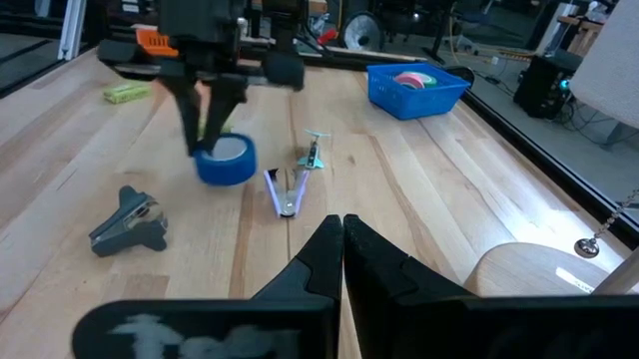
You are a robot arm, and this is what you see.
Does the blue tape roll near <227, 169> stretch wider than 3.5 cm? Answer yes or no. yes
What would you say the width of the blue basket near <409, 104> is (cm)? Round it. Looks like 16 cm.
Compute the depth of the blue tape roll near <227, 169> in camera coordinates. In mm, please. It's about 279 mm away.
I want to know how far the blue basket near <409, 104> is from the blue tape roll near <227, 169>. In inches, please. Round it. Estimated: 13 in.
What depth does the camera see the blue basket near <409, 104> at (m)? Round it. Maybe 0.51 m.
